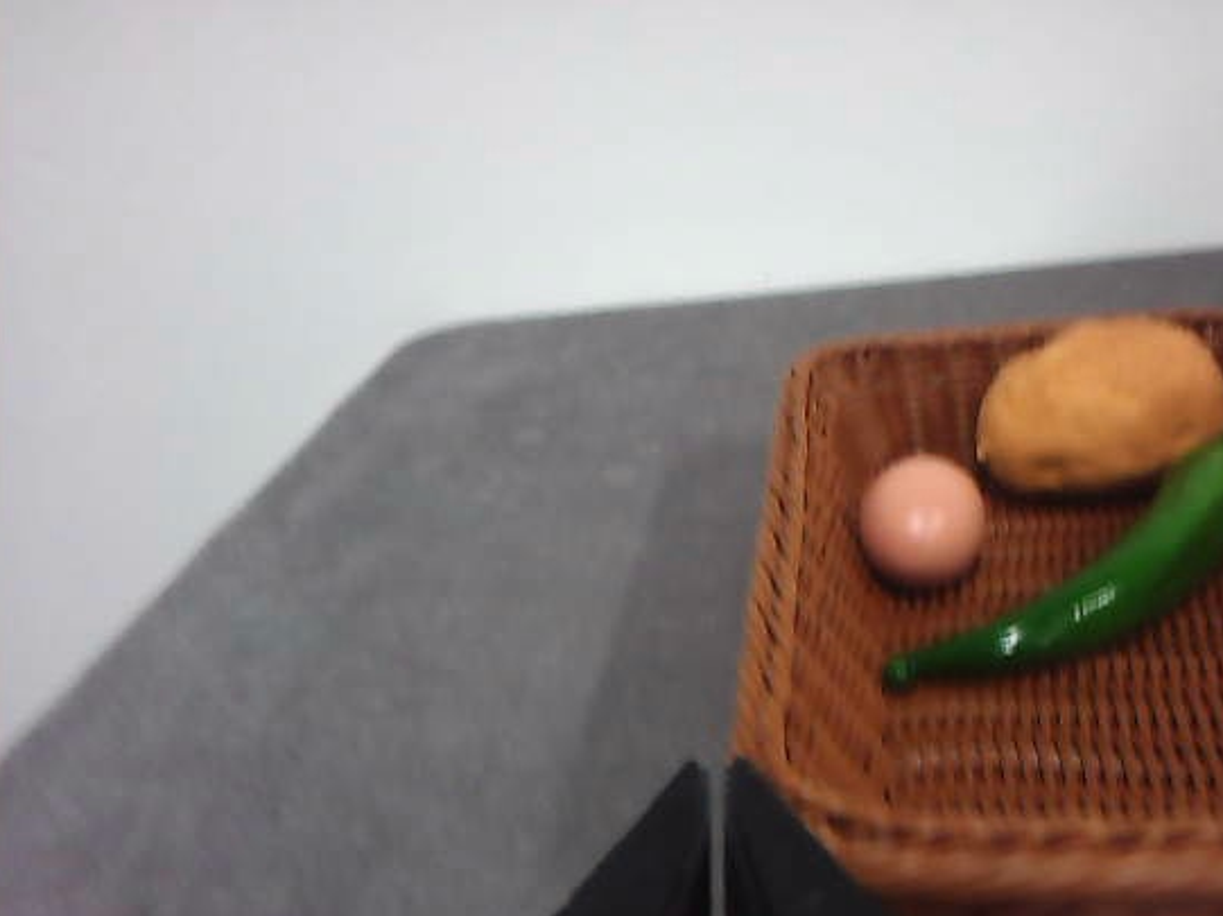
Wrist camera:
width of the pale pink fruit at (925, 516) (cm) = 4.3
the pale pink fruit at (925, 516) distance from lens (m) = 0.339
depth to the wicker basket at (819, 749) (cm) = 25.1
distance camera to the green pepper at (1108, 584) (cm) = 31.0
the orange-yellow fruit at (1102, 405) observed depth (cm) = 36.1
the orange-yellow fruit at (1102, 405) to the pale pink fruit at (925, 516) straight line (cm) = 8.0
